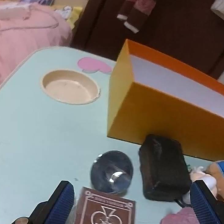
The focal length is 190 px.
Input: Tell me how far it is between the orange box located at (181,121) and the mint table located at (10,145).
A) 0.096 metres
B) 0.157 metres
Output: B
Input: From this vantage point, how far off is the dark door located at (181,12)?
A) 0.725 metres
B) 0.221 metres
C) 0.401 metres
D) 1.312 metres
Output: A
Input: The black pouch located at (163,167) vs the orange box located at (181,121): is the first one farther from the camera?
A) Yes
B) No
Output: B
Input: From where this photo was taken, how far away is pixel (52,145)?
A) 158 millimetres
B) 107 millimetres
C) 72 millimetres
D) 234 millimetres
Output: A
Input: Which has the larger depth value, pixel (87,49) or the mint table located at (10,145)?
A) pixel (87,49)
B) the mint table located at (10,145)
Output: A
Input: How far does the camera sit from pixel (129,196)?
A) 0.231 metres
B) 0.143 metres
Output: B
